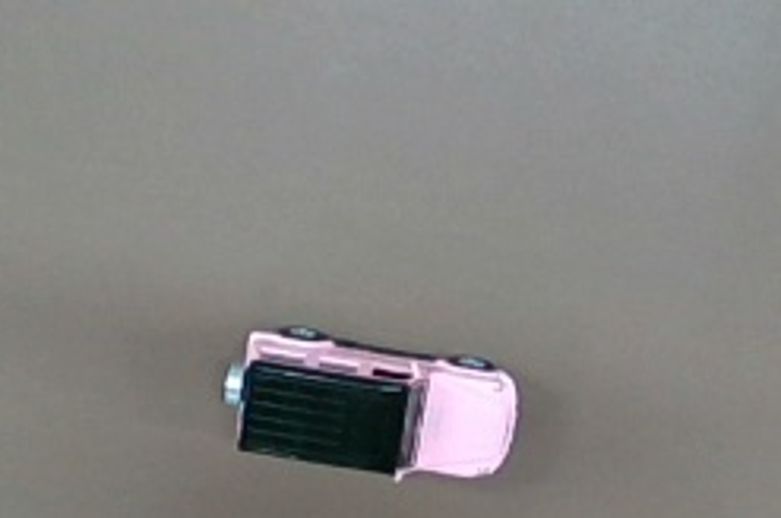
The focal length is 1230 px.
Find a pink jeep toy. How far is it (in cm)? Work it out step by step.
Location: (324, 399)
Edge pixels: (225, 381), (512, 431)
Size in the image = sqrt((512 - 225)**2 + (431 - 381)**2) = 291 px
Physical size ~ 13.0 cm
Distance from the camera = focal length * physical size / size in the image = 1230 * 13.0 / 291 = 54.9 cm
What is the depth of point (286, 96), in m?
0.554
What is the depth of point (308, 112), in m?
0.555
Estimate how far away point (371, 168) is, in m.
0.560
